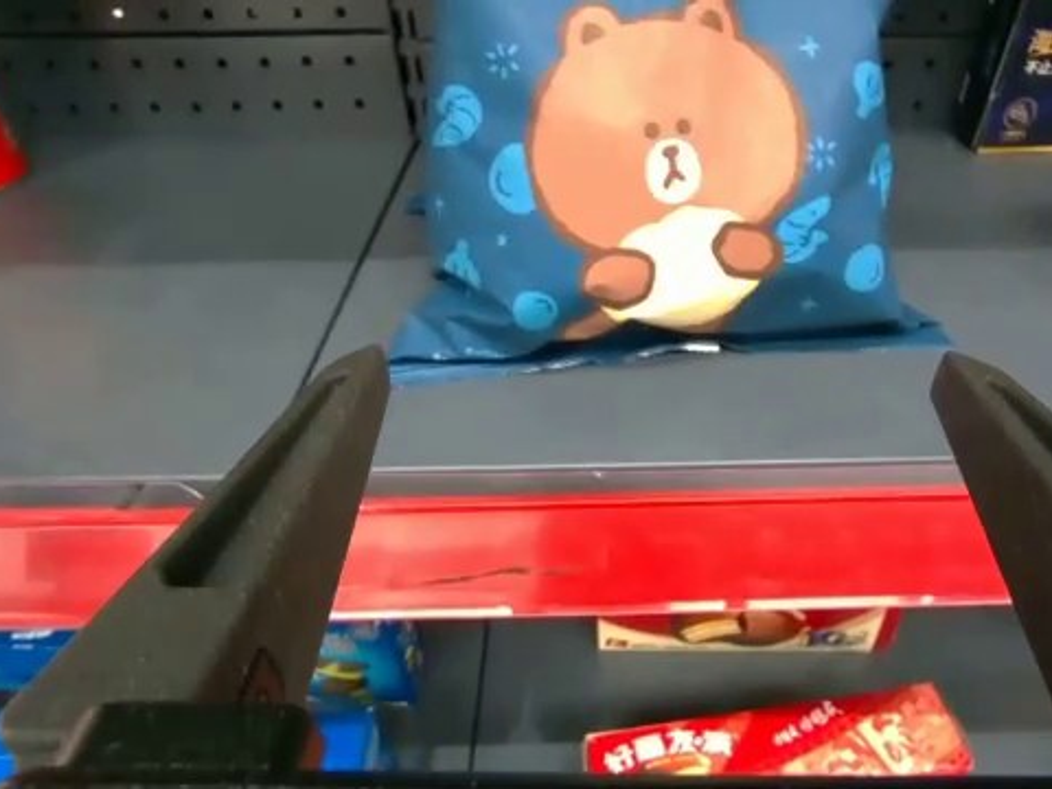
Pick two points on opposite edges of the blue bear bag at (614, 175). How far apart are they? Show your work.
Actual size ~ 16.8 cm
Edge pixels: (428, 190), (891, 155)
Size in the image = sqrt((891 - 428)**2 + (190 - 155)**2) = 464 px
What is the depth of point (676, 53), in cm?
22.9
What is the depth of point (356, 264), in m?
0.33
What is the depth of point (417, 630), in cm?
63.3
